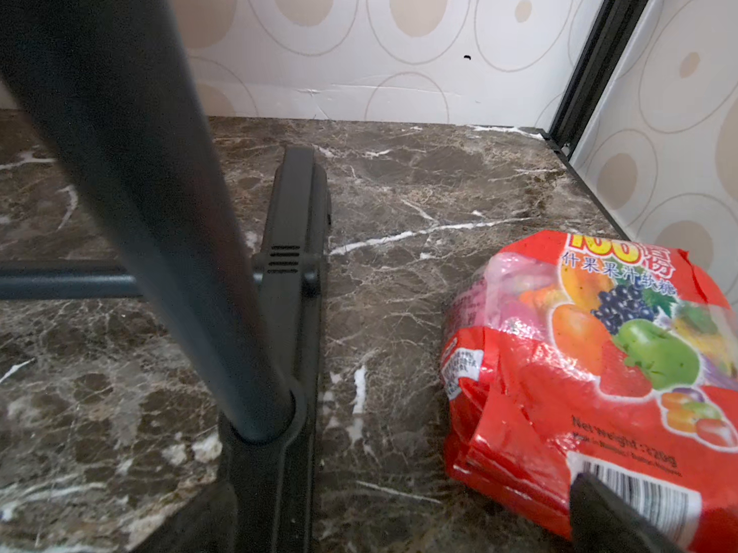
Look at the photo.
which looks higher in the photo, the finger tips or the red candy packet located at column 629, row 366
The red candy packet located at column 629, row 366.
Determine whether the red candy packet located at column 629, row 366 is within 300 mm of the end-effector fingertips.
Yes.
